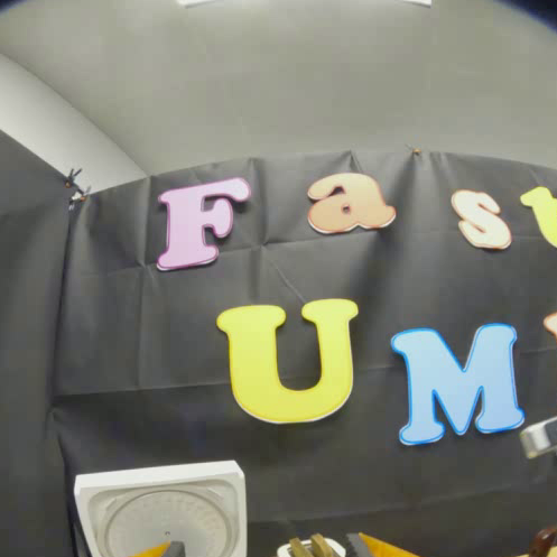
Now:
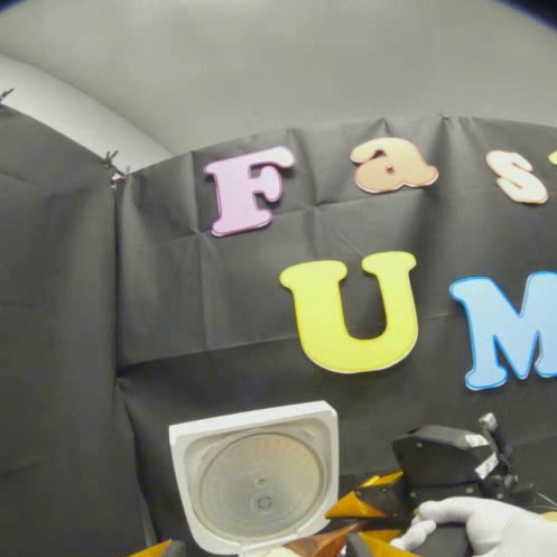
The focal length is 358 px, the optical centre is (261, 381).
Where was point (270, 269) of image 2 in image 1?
[209, 310]
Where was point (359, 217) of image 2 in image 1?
[306, 259]
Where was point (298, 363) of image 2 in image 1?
[228, 409]
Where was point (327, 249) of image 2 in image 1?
[269, 292]
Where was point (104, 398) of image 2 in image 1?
[36, 428]
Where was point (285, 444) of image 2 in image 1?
[190, 501]
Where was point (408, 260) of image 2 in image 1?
[350, 309]
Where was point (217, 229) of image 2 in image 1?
[163, 263]
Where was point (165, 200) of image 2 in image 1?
[118, 226]
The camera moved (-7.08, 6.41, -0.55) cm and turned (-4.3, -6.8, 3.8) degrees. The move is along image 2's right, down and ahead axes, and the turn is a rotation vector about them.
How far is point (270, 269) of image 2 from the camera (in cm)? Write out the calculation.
Same point in image 1: (209, 310)
Lens distortion: too large to triangulate
Depth by eye ≈ 95.2 cm
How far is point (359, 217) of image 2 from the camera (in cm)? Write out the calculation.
Same point in image 1: (306, 259)
Lens distortion: too large to triangulate
Depth by eye ≈ 88.9 cm
